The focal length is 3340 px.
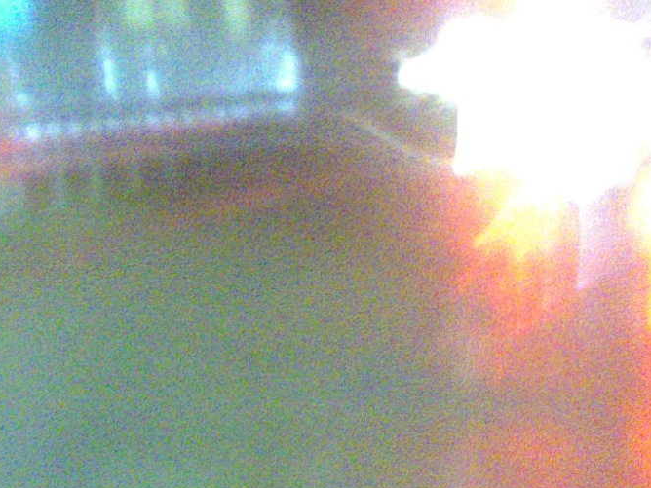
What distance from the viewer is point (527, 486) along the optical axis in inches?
533

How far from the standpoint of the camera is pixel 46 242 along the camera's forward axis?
25660 mm

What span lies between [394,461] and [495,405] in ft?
7.33

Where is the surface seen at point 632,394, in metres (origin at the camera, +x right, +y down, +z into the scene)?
(1.51, 0.74, 16.62)

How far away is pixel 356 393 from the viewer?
16.6 metres

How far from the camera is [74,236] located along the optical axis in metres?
26.6

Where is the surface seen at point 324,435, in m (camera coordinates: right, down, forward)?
(-0.01, 0.83, 14.56)

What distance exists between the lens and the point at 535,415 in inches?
626

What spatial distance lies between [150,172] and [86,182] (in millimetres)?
576

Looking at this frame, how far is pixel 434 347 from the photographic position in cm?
1905

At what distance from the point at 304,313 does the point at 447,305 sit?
184 cm

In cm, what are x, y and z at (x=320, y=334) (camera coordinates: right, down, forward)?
(-3, 51, 1915)

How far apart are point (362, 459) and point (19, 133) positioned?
15990 millimetres

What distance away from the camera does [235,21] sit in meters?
29.5

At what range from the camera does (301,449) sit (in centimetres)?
1411

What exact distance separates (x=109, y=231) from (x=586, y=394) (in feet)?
35.2

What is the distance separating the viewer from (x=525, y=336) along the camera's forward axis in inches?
770
